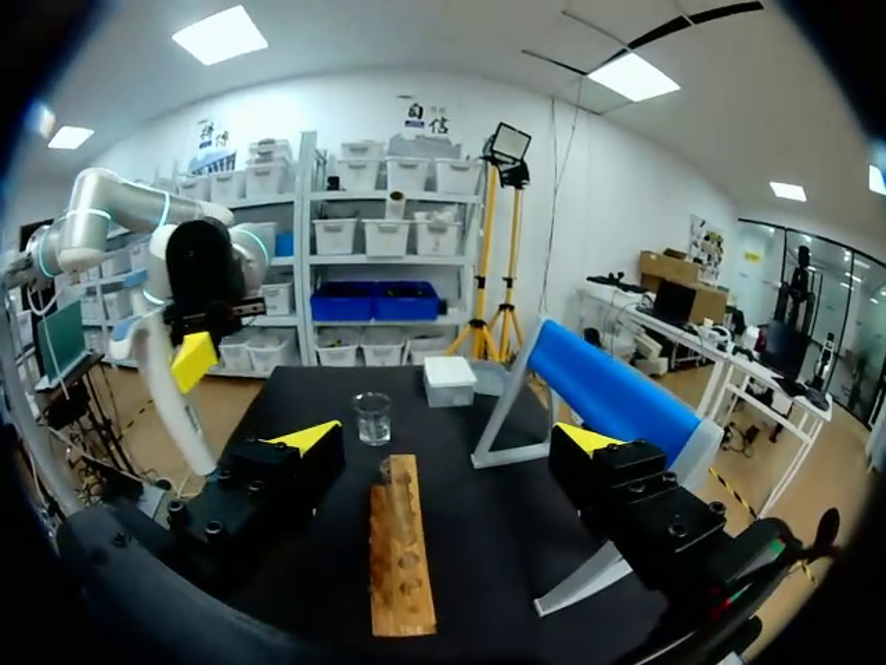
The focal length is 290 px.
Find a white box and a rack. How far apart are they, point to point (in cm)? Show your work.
White box: pixel (450, 381), depth ~ 62.3 cm
Rack: pixel (403, 556), depth ~ 22.0 cm
Offset in the image plane ~ 11.7 cm
Depth offset = 62.3 - 22.0 = 40.3 cm
Distance = sqrt(offset in the image plane**2 + depth offset**2) = sqrt(11.7**2 + 40.3**2) = 42.0 cm
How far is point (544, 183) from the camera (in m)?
2.335
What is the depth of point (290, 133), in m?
1.789
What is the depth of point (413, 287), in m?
2.294
